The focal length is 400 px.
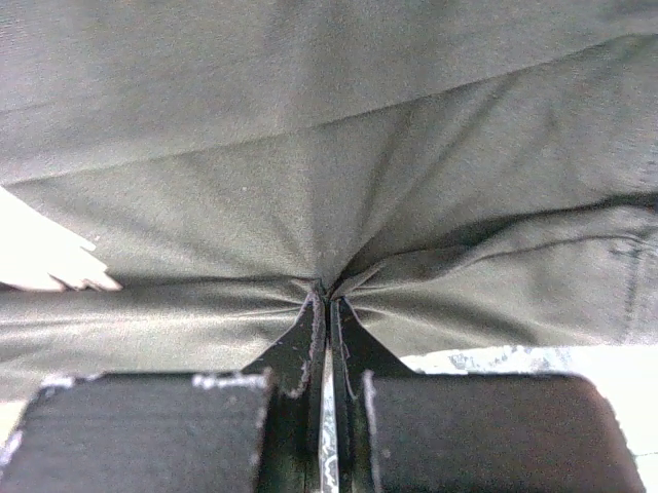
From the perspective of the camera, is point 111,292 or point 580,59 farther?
point 111,292

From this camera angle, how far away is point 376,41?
0.105 metres

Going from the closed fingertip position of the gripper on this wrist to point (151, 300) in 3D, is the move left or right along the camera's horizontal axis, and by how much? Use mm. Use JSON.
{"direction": "left", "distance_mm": 67}

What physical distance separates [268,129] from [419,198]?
0.054 meters

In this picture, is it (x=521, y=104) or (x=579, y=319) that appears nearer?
(x=521, y=104)

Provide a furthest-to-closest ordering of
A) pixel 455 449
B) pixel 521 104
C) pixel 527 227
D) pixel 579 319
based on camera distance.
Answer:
pixel 579 319
pixel 527 227
pixel 521 104
pixel 455 449

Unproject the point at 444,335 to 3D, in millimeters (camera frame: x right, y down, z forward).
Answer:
(49, 37, 176)

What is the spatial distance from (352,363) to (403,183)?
0.067 meters

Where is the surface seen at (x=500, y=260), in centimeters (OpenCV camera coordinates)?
(6.2, 0.3, 14.8)

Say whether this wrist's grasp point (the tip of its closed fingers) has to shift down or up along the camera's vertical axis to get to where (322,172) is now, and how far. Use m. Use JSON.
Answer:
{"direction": "up", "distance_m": 0.044}

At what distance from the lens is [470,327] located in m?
0.169

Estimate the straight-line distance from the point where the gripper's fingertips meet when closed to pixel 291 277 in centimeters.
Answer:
1.7

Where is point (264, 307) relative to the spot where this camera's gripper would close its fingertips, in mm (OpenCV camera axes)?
(-24, 2, 5)

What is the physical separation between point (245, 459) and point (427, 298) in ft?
0.447

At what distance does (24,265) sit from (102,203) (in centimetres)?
4.6

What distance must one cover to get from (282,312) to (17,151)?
99 mm

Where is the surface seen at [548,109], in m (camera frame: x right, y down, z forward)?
(0.065, -0.042, 0.120)

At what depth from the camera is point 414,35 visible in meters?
0.104

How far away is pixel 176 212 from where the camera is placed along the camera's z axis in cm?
13.1

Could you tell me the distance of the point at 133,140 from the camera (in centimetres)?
11.5

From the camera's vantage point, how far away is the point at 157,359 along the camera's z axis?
178 mm

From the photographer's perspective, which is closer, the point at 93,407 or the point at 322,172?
the point at 93,407

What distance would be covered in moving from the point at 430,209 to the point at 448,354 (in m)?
0.091

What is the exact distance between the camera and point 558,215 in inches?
5.57

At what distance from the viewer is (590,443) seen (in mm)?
31

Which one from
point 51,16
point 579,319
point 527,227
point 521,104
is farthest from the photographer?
point 579,319

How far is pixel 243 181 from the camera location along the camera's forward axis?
128 millimetres
